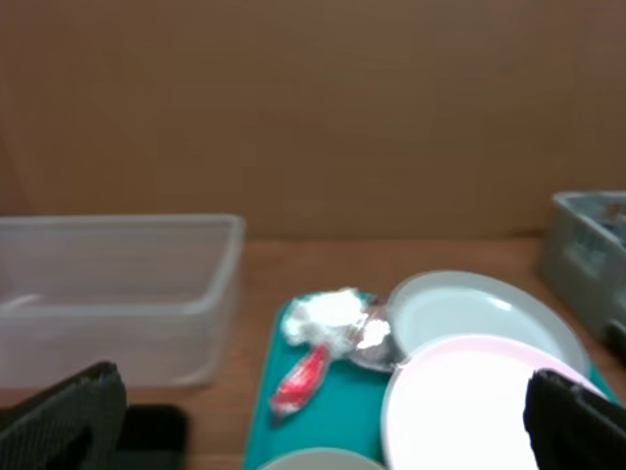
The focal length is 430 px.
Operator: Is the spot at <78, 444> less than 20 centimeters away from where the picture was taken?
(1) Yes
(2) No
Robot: (1) Yes
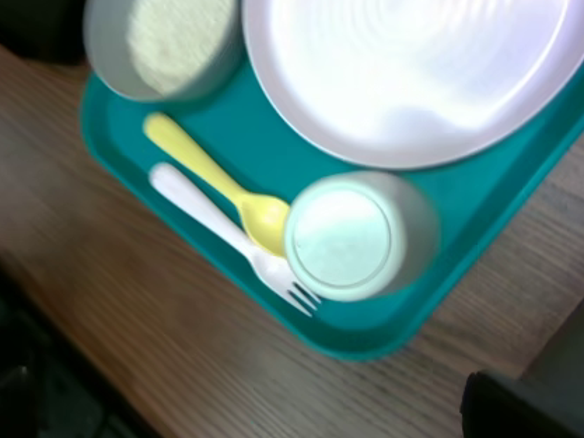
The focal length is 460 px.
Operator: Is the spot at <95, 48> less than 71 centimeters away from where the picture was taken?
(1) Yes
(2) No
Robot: (1) Yes
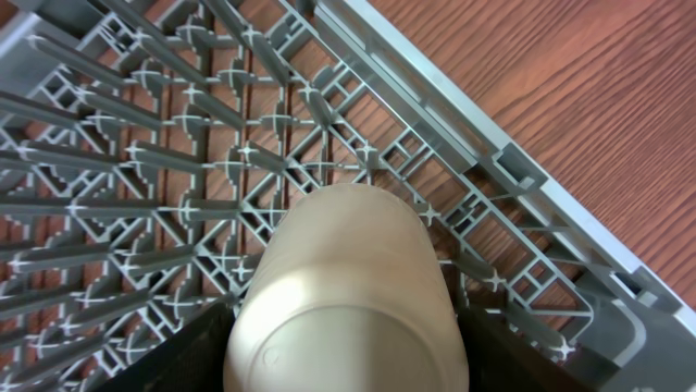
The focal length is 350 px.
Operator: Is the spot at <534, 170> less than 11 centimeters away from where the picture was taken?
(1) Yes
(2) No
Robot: (2) No
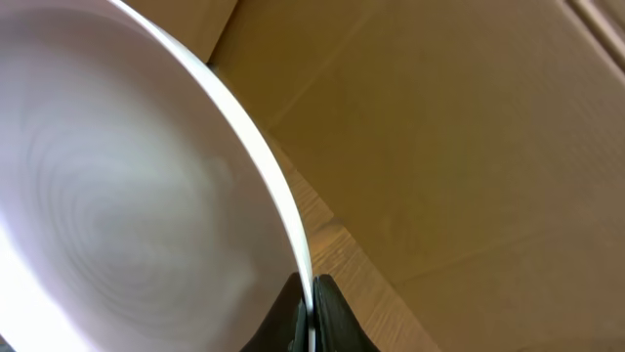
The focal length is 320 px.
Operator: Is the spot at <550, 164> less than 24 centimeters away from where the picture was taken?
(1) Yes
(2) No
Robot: (2) No
